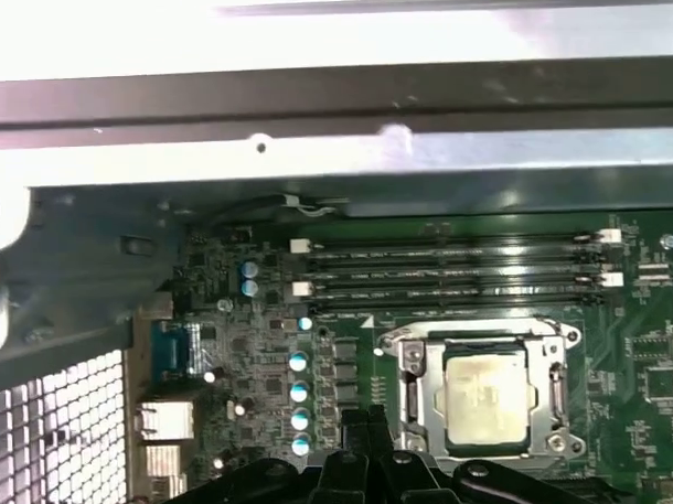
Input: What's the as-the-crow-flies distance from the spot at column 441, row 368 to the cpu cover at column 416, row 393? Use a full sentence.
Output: A string stretched from the spot at column 441, row 368 to the cpu cover at column 416, row 393 would measure 0.017 m.
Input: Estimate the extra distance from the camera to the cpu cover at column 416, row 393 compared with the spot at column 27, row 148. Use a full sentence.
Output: The depth of the cpu cover at column 416, row 393 minus the depth of the spot at column 27, row 148 comes out to 0.138 m.
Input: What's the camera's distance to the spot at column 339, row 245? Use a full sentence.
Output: In this image, the depth of the spot at column 339, row 245 is roughly 0.221 m.
